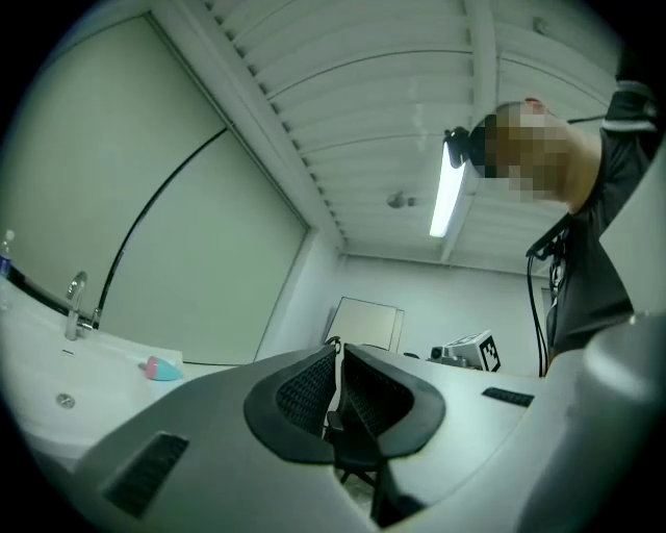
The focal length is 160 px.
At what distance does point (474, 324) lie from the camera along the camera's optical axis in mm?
1909

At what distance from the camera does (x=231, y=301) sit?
1546mm

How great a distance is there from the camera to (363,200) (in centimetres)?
212.3

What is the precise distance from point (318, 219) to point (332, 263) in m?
0.967

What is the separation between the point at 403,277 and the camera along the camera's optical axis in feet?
8.775

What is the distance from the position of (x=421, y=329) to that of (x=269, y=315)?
2.291 m

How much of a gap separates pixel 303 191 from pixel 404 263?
2116 millimetres

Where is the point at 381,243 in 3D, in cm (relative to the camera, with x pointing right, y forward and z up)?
(84.8, 293.9, 45.9)

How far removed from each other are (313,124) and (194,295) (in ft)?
6.762

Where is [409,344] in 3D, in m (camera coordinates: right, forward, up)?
(1.100, 2.138, -1.176)

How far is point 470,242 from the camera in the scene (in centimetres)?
204.3

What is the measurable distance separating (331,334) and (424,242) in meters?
2.150

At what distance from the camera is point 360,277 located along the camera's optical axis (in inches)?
116.60

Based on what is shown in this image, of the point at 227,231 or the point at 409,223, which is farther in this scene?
the point at 409,223

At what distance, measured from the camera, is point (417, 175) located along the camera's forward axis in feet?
4.898

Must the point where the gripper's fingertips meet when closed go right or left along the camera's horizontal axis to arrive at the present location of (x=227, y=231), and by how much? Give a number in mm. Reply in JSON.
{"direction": "left", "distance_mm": 1127}

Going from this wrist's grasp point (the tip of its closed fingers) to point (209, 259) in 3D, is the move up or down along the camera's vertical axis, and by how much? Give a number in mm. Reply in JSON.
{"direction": "up", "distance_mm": 123}

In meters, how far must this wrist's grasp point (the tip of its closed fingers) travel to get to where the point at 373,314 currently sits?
2.358

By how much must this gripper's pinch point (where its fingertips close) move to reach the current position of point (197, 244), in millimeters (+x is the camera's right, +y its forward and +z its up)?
(-1272, 1032, 260)

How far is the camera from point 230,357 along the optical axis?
1546mm

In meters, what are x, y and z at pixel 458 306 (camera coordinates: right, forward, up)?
(1.941, 2.123, -0.636)

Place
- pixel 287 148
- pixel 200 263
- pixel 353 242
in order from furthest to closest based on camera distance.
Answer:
pixel 353 242, pixel 287 148, pixel 200 263

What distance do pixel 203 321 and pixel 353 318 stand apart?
1952 millimetres

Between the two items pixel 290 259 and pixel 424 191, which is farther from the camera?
pixel 290 259

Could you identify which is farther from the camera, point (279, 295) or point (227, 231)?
point (279, 295)

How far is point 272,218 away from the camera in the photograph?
189.3 cm

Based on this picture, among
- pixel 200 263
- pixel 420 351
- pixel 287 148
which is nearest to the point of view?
pixel 200 263
